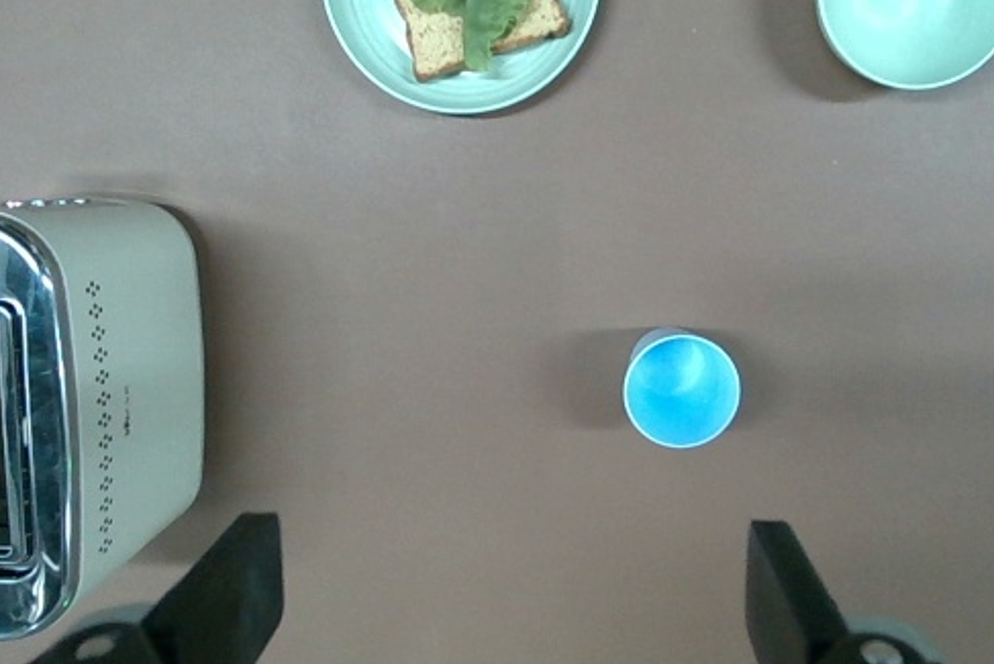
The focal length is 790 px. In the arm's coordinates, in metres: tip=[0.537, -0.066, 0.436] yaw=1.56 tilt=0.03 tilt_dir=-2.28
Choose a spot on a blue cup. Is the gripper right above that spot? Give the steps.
Blue cup: pixel (684, 383)
Going straight down, the gripper lands at: (564, 304)
Gap right in the picture ≈ 0.089 m
Gap up in the picture ≈ -0.059 m
Picture right, in the arm's axes = (cos(yaw), sin(yaw)) = (cos(1.56), sin(1.56)) = (0.011, 1.000)
Picture up, in the arm's axes = (-sin(yaw), cos(yaw)) = (-1.000, 0.011)
Move = gap right * picture right + gap up * picture up = 0.089 * (0.011, 1.000) + (-0.059) * (-1.000, 0.011) = (0.060, 0.088) m
Target = tip + move = (0.537, -0.066) + (0.060, 0.088) = (0.597, 0.022) m
Distance to move = sqrt(0.060^2 + 0.088^2) = 0.107 m
Lined up (within 0.02 m)? 0.107 >= 0.02, so no
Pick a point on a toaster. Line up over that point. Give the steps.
Toaster: pixel (54, 307)
Going straight down, the gripper lands at: (564, 304)
Gap right in the picture ≈ -0.279 m
Gap up in the picture ≈ 0.025 m
Picture right, in the arm's axes = (cos(yaw), sin(yaw)) = (cos(1.56), sin(1.56)) = (0.011, 1.000)
Picture up, in the arm's axes = (-sin(yaw), cos(yaw)) = (-1.000, 0.011)
Move = gap right * picture right + gap up * picture up = -0.279 * (0.011, 1.000) + 0.025 * (-1.000, 0.011) = (-0.028, -0.279) m
Target = tip + move = (0.537, -0.066) + (-0.028, -0.279) = (0.509, -0.345) m
Distance to move = sqrt((-0.028)^2 + (-0.279)^2) = 0.280 m
Already lined up (within 0.02 m)? 0.280 >= 0.02, so no
